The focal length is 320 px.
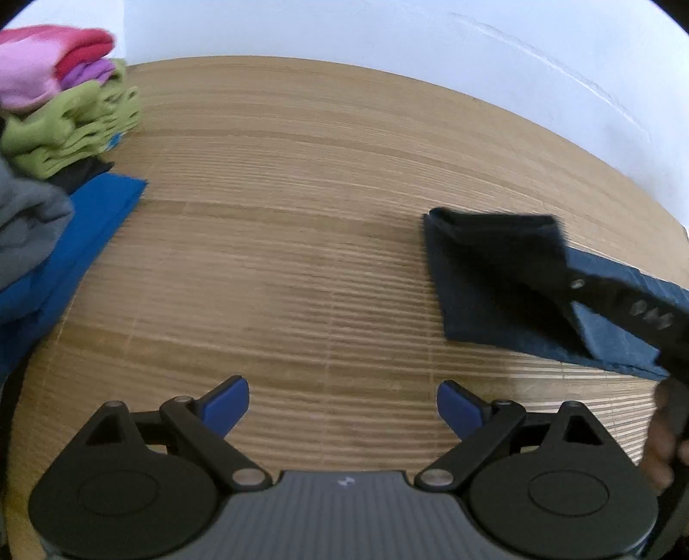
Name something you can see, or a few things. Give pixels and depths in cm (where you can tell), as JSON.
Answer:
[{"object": "grey garment", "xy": [29, 224]}, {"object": "light wood slatted desk", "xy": [301, 216], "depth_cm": 23.6}, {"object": "bright blue cloth", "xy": [85, 228], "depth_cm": 18.3}]

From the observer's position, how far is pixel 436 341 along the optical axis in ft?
0.657

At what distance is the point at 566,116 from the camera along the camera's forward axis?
0.525 meters

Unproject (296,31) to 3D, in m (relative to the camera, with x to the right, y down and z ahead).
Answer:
(-0.092, -0.485, 0.413)

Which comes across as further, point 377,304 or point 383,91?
point 383,91

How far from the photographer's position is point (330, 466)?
0.492ft

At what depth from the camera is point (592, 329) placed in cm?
23.1

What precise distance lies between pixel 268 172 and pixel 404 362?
0.194m

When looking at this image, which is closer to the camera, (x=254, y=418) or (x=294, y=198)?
(x=254, y=418)

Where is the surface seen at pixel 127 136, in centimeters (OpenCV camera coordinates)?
(-25.1, -19.1, 26.4)

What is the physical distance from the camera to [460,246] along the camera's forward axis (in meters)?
0.242

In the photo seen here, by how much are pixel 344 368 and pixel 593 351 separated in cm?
21.8

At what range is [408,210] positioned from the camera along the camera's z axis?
0.263m

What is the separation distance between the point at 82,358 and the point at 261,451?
0.128 m

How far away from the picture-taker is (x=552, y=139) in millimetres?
494

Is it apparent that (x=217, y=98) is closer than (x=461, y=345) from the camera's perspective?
No

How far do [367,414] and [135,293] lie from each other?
16.3 centimetres

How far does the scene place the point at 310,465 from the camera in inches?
5.84
